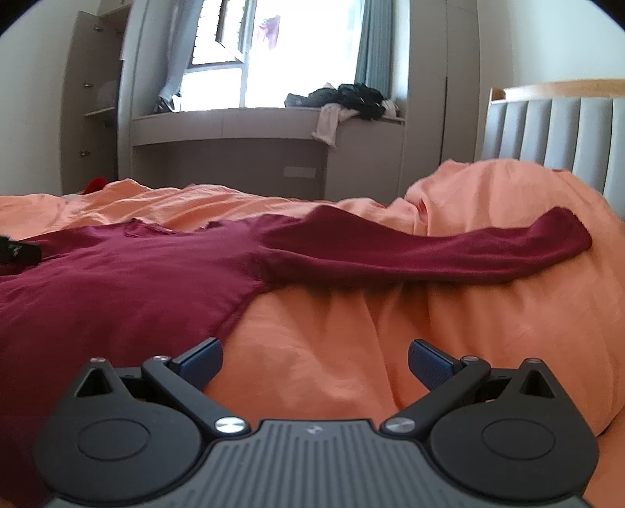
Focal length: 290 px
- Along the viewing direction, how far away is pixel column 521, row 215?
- around 0.35 meters
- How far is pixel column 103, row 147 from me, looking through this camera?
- around 1.78 meters
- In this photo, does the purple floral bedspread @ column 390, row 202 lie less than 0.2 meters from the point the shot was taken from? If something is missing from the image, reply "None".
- None
